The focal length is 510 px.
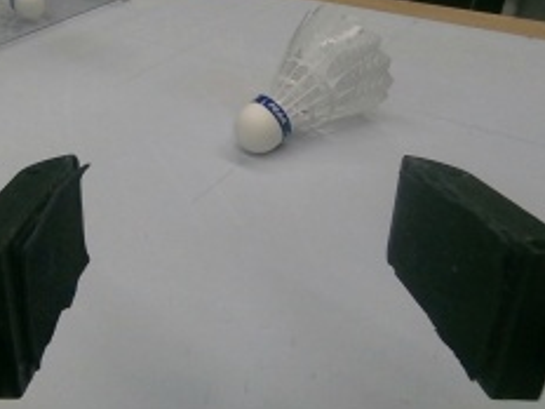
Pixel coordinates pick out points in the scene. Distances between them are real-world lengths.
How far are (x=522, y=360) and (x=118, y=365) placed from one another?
0.407 feet

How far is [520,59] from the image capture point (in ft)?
1.16

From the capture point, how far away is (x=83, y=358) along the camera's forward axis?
16.6cm

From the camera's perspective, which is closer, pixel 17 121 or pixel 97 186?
pixel 97 186

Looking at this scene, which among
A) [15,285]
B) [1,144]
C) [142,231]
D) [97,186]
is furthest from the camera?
[1,144]

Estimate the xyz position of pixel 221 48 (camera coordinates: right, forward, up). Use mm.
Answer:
(-37, 369, 115)

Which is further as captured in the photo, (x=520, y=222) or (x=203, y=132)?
(x=203, y=132)

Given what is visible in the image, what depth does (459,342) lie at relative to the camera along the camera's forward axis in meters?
0.09

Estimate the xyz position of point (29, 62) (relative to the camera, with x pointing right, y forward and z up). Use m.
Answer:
(-0.178, 0.349, 0.105)

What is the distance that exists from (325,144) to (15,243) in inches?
8.47

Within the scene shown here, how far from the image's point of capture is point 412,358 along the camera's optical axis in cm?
17.3

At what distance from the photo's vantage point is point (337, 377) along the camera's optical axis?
0.546 ft

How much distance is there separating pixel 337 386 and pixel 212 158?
0.436 feet

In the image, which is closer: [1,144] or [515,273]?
[515,273]

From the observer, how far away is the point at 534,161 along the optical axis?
0.26 m

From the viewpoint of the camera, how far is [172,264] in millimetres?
201

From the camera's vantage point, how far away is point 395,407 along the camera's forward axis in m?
0.16

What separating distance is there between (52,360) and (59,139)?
5.66 inches

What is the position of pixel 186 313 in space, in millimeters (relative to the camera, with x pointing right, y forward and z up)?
(-31, 182, -39)

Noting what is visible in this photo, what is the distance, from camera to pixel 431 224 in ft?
0.31

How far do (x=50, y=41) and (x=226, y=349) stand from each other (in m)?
0.32

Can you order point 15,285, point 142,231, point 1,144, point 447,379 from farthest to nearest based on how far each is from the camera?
point 1,144 → point 142,231 → point 447,379 → point 15,285

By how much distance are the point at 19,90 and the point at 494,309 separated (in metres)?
0.32
